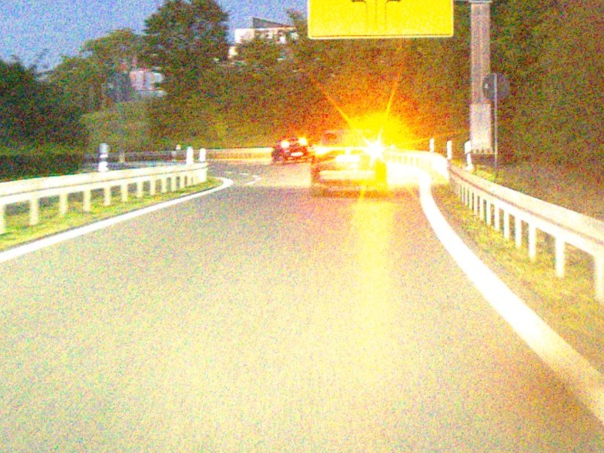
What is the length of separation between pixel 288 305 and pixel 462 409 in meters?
3.93

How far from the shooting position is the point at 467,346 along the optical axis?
8885 millimetres

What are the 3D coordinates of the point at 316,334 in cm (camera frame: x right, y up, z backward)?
(11, -75, -929)

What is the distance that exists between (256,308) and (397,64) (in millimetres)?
68146

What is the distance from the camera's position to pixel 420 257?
49.3 ft

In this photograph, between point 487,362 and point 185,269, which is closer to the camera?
point 487,362

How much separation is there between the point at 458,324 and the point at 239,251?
6160 millimetres

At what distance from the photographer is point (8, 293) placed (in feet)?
37.5

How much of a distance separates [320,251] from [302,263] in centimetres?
167

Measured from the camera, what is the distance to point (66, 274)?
42.5ft

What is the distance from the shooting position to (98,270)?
1337 centimetres

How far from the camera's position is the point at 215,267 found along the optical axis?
13.8m

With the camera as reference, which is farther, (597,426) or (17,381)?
(17,381)

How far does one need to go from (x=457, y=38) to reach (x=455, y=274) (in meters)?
51.7

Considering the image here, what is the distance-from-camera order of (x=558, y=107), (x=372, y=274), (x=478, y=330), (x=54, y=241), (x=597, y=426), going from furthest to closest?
(x=558, y=107)
(x=54, y=241)
(x=372, y=274)
(x=478, y=330)
(x=597, y=426)

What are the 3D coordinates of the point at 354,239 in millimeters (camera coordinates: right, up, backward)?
(735, -167, -17596)

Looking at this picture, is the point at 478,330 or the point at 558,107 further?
the point at 558,107

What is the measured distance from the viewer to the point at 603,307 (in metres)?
10.7

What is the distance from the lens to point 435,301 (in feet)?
36.6

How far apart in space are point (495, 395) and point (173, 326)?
10.6 feet

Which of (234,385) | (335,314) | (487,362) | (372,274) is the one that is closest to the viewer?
(234,385)

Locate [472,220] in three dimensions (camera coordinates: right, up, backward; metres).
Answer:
(2.88, 0.10, -21.24)

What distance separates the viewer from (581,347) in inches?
351
